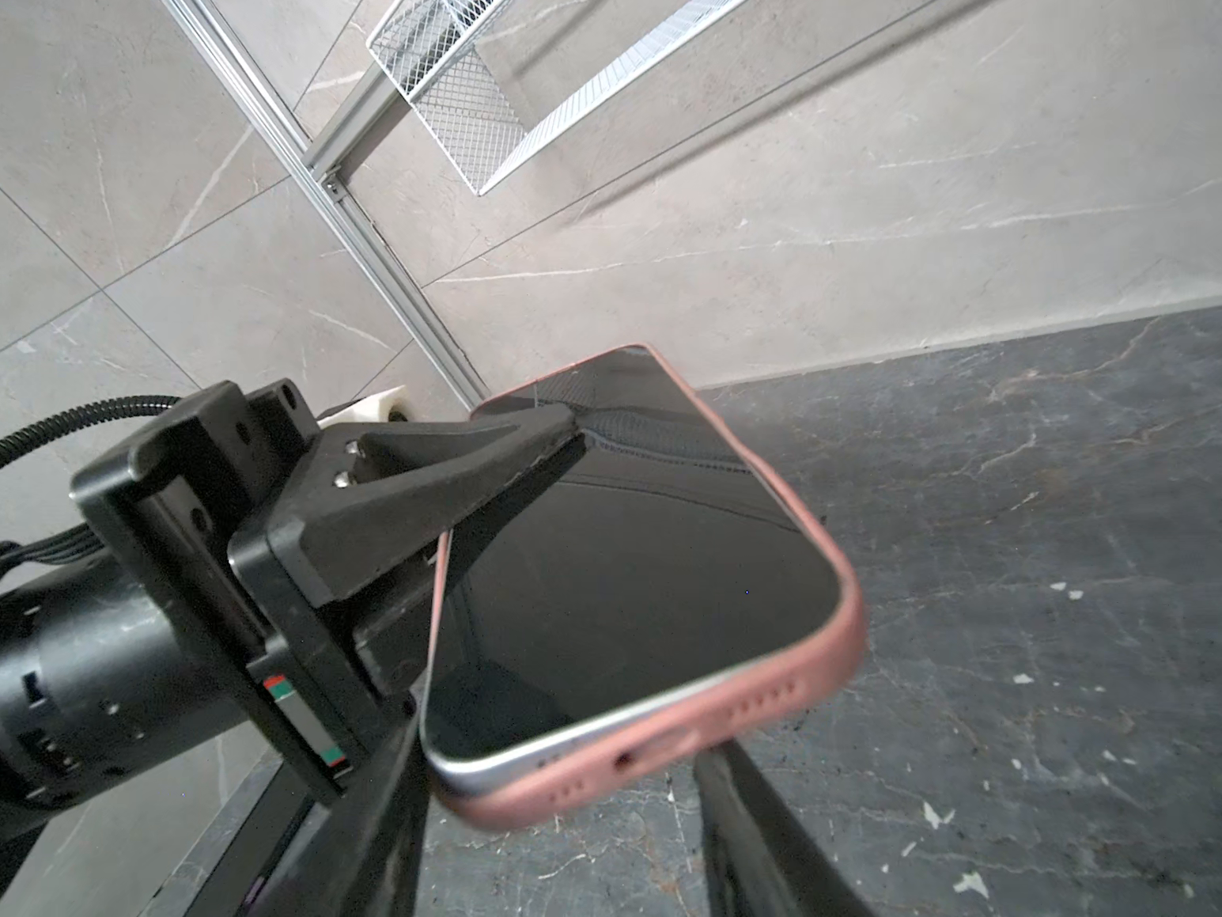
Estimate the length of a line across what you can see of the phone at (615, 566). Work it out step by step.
Actual span ~ 7.2 cm
Edge pixels: (430, 648), (791, 490)
Apparent span = sqrt((791 - 430)**2 + (648 - 490)**2) = 394 px
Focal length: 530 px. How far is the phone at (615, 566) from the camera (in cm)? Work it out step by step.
Depth = focal length * actual span / apparent span = 530 * 7.2 / 394 = 9.7 cm
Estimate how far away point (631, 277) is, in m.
0.584
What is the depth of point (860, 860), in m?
0.239
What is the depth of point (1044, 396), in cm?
35.3
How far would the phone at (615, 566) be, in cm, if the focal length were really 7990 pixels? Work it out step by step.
Depth = focal length * actual span / apparent span = 7990 * 7.2 / 394 = 146.0 cm
